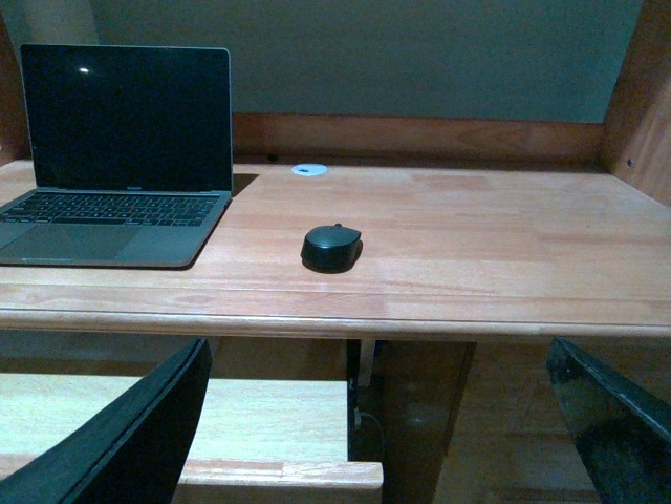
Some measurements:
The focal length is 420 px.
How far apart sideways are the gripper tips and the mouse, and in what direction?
Left 1.3cm.
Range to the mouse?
43.1cm.
